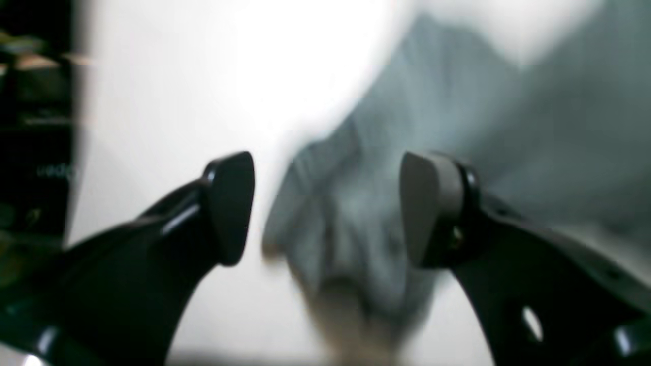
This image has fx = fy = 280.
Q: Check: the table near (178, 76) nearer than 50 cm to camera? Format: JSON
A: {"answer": true}
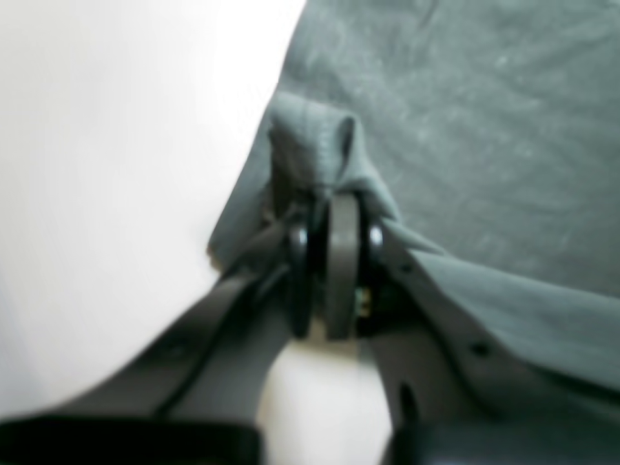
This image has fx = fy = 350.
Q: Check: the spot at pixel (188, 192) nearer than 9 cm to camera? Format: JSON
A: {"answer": false}
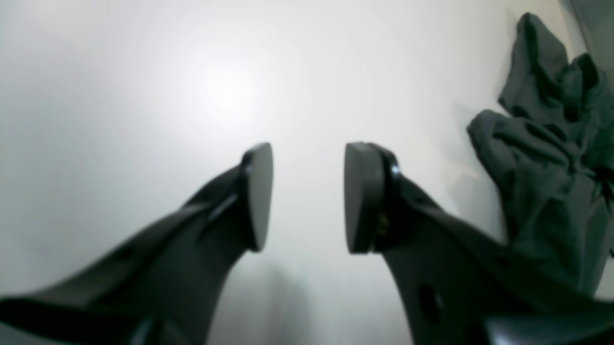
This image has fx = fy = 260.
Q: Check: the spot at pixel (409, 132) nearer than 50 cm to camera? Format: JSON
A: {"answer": true}
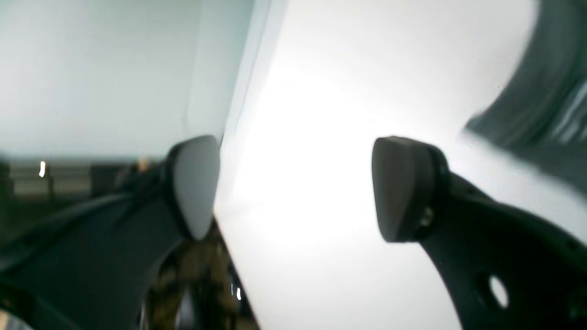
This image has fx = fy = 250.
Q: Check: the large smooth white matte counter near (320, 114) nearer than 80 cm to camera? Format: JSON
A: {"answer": true}
